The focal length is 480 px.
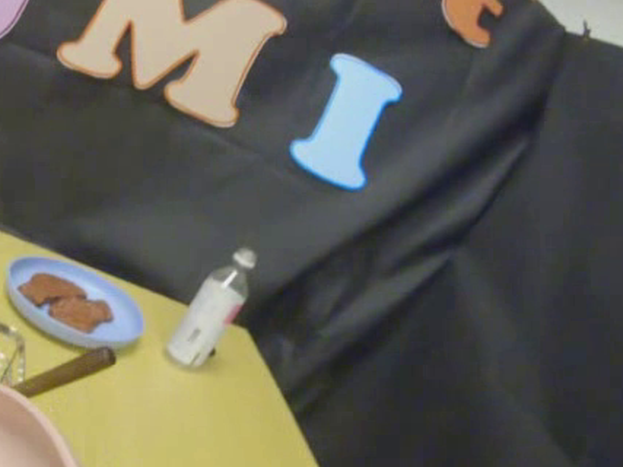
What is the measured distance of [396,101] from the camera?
95.2cm

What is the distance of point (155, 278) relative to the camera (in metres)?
0.84

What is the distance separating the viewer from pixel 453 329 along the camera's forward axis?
97.8 centimetres

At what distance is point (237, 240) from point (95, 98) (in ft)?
1.28

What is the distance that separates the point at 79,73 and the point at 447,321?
90.0cm

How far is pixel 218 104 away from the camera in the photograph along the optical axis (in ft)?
2.72

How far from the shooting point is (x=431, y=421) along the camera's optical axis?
888mm

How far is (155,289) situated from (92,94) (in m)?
0.43

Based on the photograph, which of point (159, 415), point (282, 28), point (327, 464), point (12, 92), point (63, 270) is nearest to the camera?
point (159, 415)

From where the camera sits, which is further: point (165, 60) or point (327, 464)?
point (327, 464)

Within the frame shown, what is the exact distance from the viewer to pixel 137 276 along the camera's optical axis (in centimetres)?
83.3

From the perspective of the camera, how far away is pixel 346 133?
92.5 centimetres

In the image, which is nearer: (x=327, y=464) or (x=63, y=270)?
(x=63, y=270)

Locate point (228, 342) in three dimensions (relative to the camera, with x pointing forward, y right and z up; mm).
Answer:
(759, -132, -203)

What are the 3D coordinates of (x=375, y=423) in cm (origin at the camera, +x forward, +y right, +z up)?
(96.0, 16.8, -44.6)

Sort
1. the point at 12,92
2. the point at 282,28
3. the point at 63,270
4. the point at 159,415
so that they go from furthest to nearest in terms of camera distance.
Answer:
the point at 282,28, the point at 12,92, the point at 63,270, the point at 159,415

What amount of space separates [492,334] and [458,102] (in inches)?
21.37

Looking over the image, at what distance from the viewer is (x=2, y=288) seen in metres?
0.49

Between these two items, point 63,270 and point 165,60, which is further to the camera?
point 165,60

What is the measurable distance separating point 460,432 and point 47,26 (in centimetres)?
113.2

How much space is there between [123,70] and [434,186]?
0.65m

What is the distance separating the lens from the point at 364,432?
96.5 cm

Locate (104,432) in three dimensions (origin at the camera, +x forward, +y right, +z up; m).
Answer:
(0.372, -0.179, -0.211)
